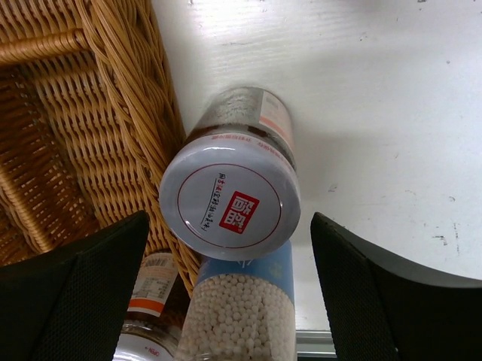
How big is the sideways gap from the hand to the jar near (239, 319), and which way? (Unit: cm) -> right 0.6cm
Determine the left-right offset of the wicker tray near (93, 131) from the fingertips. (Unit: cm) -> left 10.1cm
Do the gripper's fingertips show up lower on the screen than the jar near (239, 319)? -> no
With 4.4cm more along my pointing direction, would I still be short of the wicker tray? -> yes
